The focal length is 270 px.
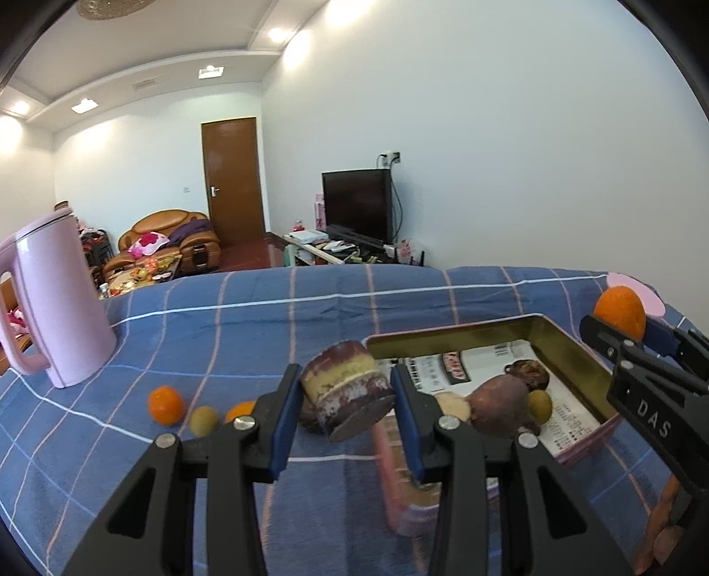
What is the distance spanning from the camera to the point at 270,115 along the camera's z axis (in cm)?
309.9

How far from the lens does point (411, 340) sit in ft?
0.763

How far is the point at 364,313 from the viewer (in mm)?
289

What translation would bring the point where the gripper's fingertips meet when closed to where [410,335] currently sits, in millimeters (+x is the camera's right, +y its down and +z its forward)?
(55, -7, 97)

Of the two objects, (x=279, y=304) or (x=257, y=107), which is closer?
(x=279, y=304)

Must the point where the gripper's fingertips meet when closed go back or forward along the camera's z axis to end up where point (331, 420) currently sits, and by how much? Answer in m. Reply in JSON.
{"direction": "back", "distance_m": 0.040}

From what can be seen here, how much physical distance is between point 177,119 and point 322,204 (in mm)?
3119

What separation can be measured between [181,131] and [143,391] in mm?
4445

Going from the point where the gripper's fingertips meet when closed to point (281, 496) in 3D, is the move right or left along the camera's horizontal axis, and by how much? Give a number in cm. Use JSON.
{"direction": "left", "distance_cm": 4.2}

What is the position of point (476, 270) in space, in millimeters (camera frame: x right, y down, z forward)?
(162, -41, 310)

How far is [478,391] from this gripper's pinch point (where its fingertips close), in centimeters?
10.4

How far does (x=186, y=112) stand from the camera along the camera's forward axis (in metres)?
2.834

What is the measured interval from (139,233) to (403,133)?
344.8cm

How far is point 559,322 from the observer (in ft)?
0.893

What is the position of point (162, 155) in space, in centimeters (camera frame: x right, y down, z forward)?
(-274.9, -220.4, 290.2)

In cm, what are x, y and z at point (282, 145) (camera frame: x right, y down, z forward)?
(-82.7, -201.3, 298.2)

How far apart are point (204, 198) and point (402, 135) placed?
11.011 feet

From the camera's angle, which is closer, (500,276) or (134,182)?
(500,276)

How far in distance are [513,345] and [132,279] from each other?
85.19 inches

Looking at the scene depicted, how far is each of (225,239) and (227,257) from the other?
673 mm

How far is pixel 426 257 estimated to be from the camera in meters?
1.487

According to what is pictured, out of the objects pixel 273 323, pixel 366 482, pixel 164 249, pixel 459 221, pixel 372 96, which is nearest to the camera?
pixel 366 482

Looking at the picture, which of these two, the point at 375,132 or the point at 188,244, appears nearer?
the point at 375,132

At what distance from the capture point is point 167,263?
5.973ft

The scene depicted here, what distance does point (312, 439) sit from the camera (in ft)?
0.601

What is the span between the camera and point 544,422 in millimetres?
154

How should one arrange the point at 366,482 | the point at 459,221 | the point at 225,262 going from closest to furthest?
the point at 366,482 → the point at 459,221 → the point at 225,262
